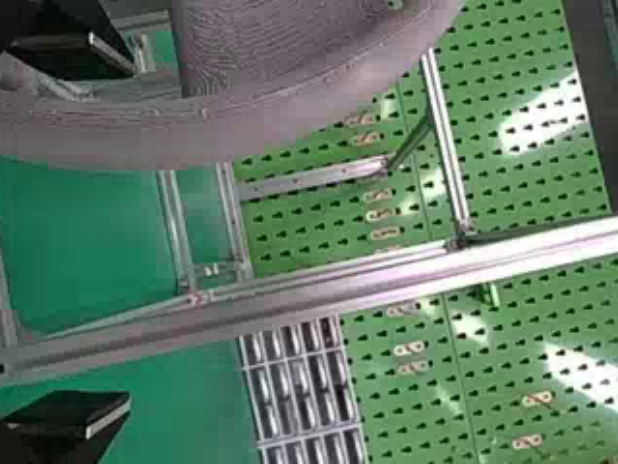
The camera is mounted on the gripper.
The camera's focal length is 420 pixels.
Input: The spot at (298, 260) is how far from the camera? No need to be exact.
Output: The depth is 1.07 m.
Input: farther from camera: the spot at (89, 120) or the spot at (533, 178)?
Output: The spot at (533, 178) is deeper.
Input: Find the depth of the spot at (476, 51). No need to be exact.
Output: The depth is 1.09 m.
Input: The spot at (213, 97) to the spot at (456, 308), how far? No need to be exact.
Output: Somewhere around 1.04 m.
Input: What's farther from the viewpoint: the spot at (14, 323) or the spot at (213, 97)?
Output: The spot at (14, 323) lies farther out.
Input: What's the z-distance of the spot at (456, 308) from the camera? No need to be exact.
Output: About 1.05 m from the camera.
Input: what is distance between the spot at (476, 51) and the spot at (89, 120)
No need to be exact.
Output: Close to 1.18 m.
